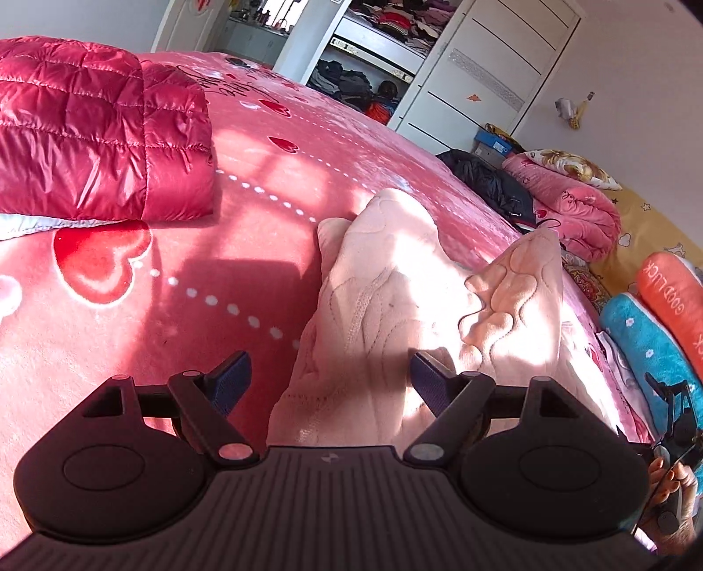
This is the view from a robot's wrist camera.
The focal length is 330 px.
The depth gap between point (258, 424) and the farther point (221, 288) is 0.059 meters.
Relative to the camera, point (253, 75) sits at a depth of 0.960 meters.
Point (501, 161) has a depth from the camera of 1.929 meters.
